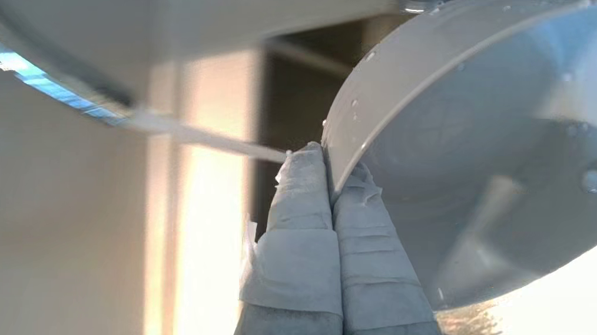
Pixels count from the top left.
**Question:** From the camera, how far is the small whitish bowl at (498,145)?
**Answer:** 0.185 m

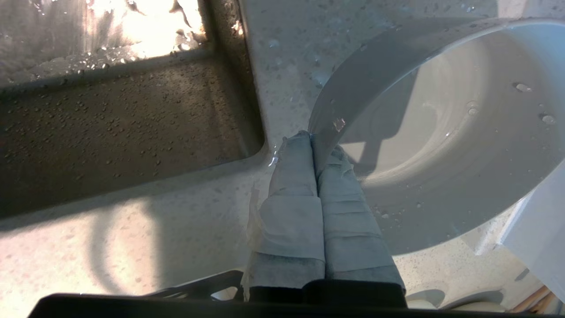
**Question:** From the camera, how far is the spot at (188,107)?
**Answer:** 0.265 m

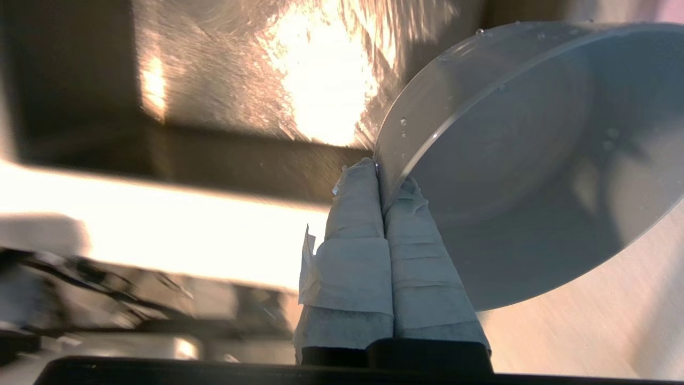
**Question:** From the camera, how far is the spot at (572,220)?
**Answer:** 0.182 m

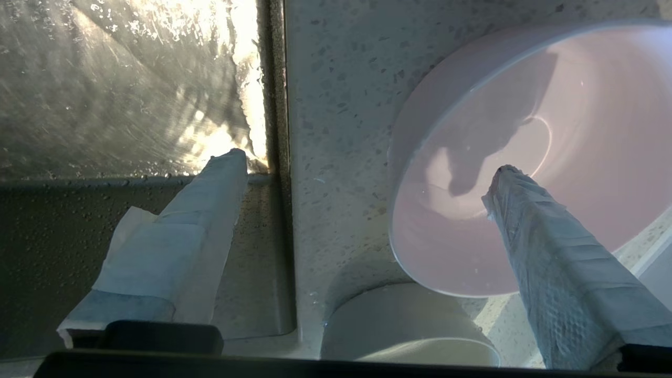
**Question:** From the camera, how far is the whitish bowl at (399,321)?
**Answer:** 0.193 m

